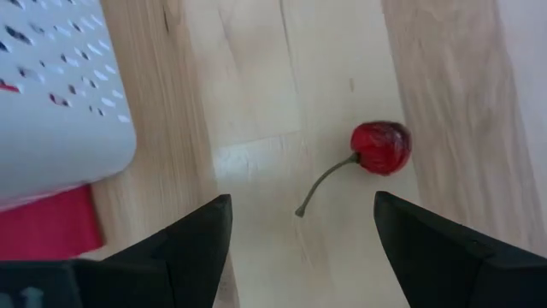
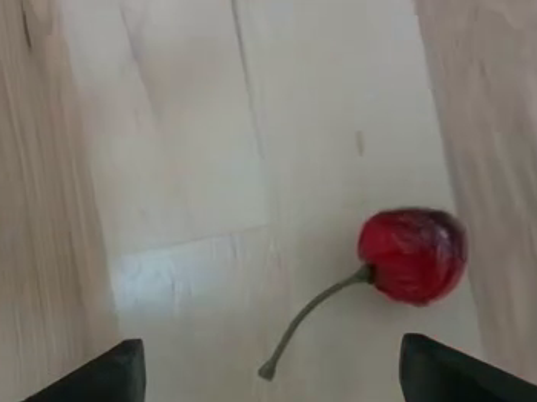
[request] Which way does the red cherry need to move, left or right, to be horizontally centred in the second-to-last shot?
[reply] Left.
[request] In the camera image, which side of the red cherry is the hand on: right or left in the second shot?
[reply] Left.
